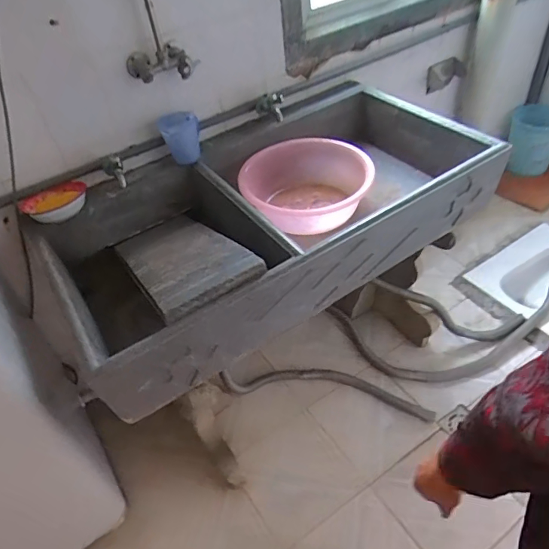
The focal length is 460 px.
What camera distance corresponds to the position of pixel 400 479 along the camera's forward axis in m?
1.33

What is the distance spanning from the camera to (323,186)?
4.584 feet

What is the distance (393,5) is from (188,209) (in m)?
1.02

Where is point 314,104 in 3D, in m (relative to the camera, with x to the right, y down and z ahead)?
(0.124, -0.529, 1.425)

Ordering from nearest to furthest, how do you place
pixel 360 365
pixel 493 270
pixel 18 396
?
pixel 18 396 < pixel 360 365 < pixel 493 270

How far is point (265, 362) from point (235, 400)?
175 mm

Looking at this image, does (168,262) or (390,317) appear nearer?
(168,262)

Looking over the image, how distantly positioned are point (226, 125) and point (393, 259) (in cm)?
64.8

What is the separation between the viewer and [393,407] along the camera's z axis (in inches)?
58.71

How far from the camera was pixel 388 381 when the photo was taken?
5.113 ft

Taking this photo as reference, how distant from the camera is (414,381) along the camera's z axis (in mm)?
1561

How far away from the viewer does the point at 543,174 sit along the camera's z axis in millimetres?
2251

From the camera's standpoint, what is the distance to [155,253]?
42.75 inches

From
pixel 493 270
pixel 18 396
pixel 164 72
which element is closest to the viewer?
pixel 18 396

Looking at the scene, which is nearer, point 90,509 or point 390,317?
point 90,509

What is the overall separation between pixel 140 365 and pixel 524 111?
203.1 cm

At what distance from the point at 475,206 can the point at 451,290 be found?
77.4 centimetres

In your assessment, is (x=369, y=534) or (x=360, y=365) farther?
(x=360, y=365)

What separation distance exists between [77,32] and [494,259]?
63.41 inches

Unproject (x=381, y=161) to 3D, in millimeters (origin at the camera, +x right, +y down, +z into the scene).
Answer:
(337, -356, 1435)

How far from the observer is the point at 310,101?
1413 mm

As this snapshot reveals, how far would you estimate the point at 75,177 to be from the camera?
1154 millimetres

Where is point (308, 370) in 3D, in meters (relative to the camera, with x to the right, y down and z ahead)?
(0.120, 0.336, 1.599)
